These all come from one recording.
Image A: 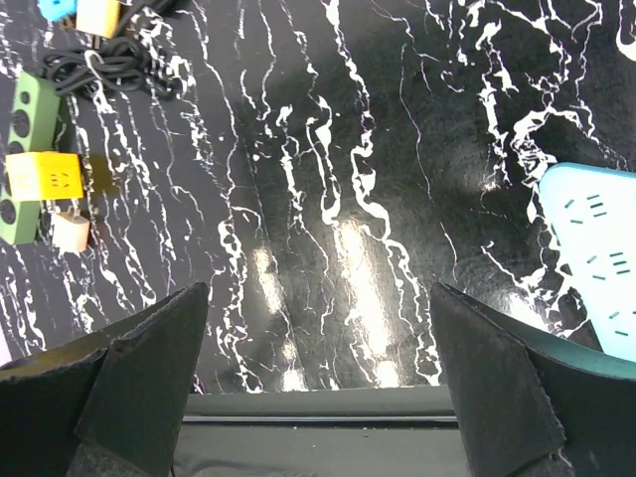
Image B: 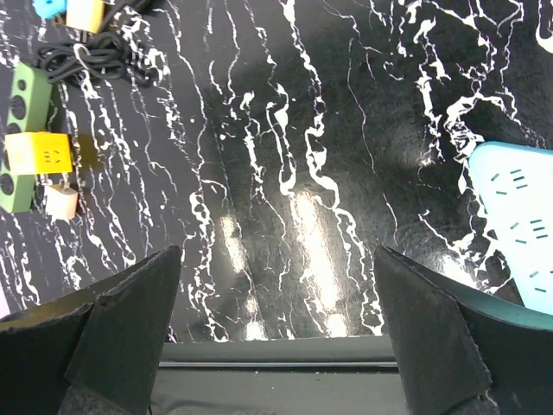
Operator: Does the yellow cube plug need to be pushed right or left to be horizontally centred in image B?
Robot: Right.
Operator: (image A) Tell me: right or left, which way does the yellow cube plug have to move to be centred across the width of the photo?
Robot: Right.
